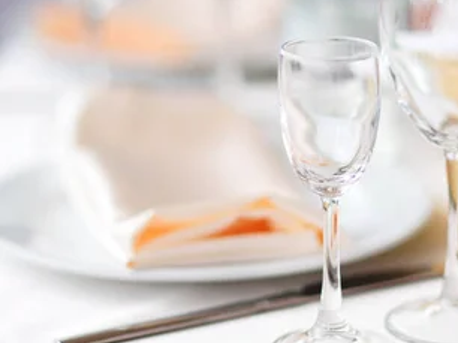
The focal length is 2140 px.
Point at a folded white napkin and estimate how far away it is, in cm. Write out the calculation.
Location: (181, 180)
Edges: (65, 129), (319, 237)
Apparent span = sqrt((319 - 65)^2 + (237 - 129)^2) = 276 px
True span: about 14.0 cm
Depth = focal length * true span / apparent span = 2140 * 14.0 / 276 = 108.6 cm
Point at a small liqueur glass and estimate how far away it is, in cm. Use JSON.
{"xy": [330, 170], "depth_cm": 92.0}
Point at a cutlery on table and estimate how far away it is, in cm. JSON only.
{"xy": [249, 306], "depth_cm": 98.3}
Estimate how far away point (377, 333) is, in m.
0.958
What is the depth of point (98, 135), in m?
1.141
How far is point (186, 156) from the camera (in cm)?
111.9
